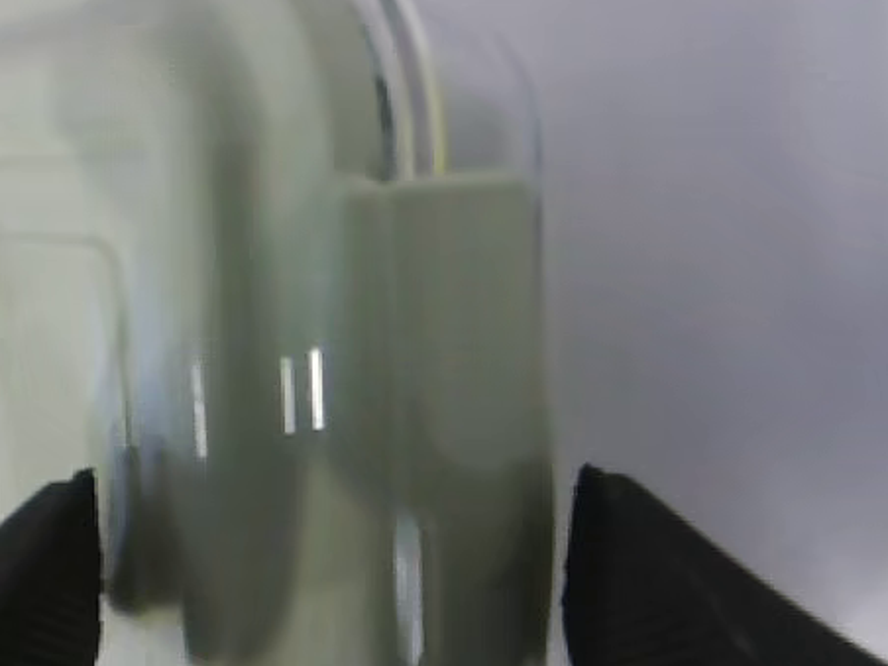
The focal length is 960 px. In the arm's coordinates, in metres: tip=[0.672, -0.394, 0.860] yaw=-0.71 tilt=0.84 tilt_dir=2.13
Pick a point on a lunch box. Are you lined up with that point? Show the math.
Lunch box: pixel (238, 372)
Spot straight below the gripper: (328, 536)
Gap right in the picture ≈ 0.003 m
Gap up in the picture ≈ 0.025 m
Picture right, in the arm's axes = (cos(yaw), sin(yaw)) = (cos(-0.71), sin(-0.71)) = (0.758, -0.652)
Picture up, in the arm's axes = (-sin(yaw), cos(yaw)) = (0.652, 0.758)
Move = gap right × picture right + gap up × picture up = 0.003 × (0.758, -0.652) + 0.025 × (0.652, 0.758) = (0.019, 0.017) m
Goal = tip + move = (0.672, -0.394) + (0.019, 0.017) = (0.691, -0.377) m
Distance to move = √(0.019² + 0.017²) = 0.025 m
Lined up (within 0.02 m)? 0.025 ≥ 0.02, so no
